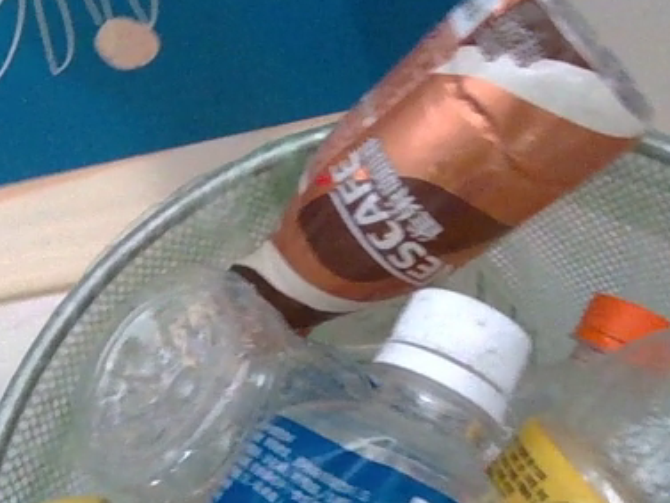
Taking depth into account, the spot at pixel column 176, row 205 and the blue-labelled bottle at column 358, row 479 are 13.5 cm apart.
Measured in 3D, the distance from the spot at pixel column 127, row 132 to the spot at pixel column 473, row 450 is 37.5 cm.
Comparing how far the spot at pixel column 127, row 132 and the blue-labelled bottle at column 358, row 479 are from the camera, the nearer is the blue-labelled bottle at column 358, row 479.
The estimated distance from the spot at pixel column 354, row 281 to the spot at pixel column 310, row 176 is 3.4 cm.
